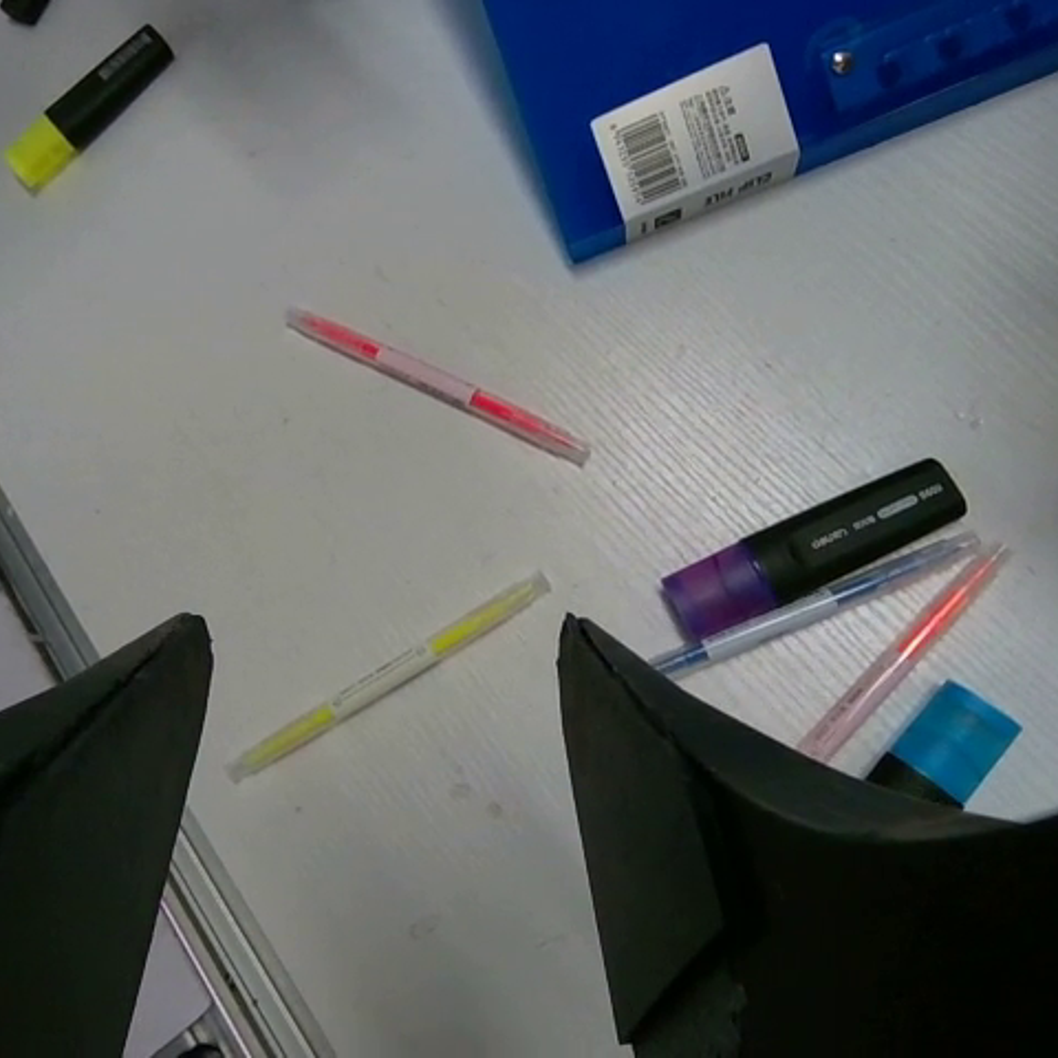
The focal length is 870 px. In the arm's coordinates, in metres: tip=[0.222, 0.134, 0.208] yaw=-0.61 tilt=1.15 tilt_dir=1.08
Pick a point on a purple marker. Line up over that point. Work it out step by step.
Purple marker: pixel (787, 560)
Where the gripper would land: (538, 707)
Gap right in the picture ~ 0.093 m
Gap up in the picture ~ 0.049 m
Picture right, in the arm's axes = (cos(yaw), sin(yaw)) = (cos(-0.61), sin(-0.61)) = (0.820, -0.573)
Picture up, in the arm's axes = (-sin(yaw), cos(yaw)) = (0.573, 0.820)
Move = gap right * picture right + gap up * picture up = 0.093 * (0.820, -0.573) + 0.049 * (0.573, 0.820) = (0.104, -0.013) m
New position = tip + move = (0.222, 0.134) + (0.104, -0.013) = (0.326, 0.121) m
Distance to move = sqrt(0.104**2 + (-0.013)**2) = 0.105 m
Lined up already (within 0.02 m)? 0.105 >= 0.02, so no
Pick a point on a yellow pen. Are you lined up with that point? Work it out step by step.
Yellow pen: pixel (519, 596)
Where the gripper would land: (538, 707)
Gap right in the picture ~ -0.006 m
Gap up in the picture ~ 0.043 m
Picture right, in the arm's axes = (cos(yaw), sin(yaw)) = (cos(-0.61), sin(-0.61)) = (0.820, -0.573)
Picture up, in the arm's axes = (-sin(yaw), cos(yaw)) = (0.573, 0.820)
Move = gap right * picture right + gap up * picture up = -0.006 * (0.820, -0.573) + 0.043 * (0.573, 0.820) = (0.020, 0.039) m
New position = tip + move = (0.222, 0.134) + (0.020, 0.039) = (0.242, 0.173) m
Distance to move = sqrt(0.020**2 + 0.039**2) = 0.044 m
Lined up (within 0.02 m)? 0.044 >= 0.02, so no
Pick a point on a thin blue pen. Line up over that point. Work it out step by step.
Thin blue pen: pixel (900, 571)
Where the gripper would land: (538, 707)
Gap right in the picture ~ 0.131 m
Gap up in the picture ~ 0.045 m
Picture right, in the arm's axes = (cos(yaw), sin(yaw)) = (cos(-0.61), sin(-0.61)) = (0.820, -0.573)
Picture up, in the arm's axes = (-sin(yaw), cos(yaw)) = (0.573, 0.820)
Move = gap right * picture right + gap up * picture up = 0.131 * (0.820, -0.573) + 0.045 * (0.573, 0.820) = (0.133, -0.038) m
New position = tip + move = (0.222, 0.134) + (0.133, -0.038) = (0.355, 0.096) m
Distance to move = sqrt(0.133**2 + (-0.038)**2) = 0.138 m
Lined up already (within 0.02 m)? 0.138 >= 0.02, so no
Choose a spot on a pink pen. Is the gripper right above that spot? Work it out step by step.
Pink pen: pixel (318, 329)
Where the gripper would land: (538, 707)
Gap right in the picture ~ -0.094 m
Gap up in the picture ~ 0.170 m
Picture right, in the arm's axes = (cos(yaw), sin(yaw)) = (cos(-0.61), sin(-0.61)) = (0.820, -0.573)
Picture up, in the arm's axes = (-sin(yaw), cos(yaw)) = (0.573, 0.820)
Move = gap right * picture right + gap up * picture up = -0.094 * (0.820, -0.573) + 0.170 * (0.573, 0.820) = (0.020, 0.193) m
New position = tip + move = (0.222, 0.134) + (0.020, 0.193) = (0.242, 0.327) m
Distance to move = sqrt(0.020**2 + 0.193**2) = 0.194 m
Lined up (within 0.02 m)? 0.194 >= 0.02, so no
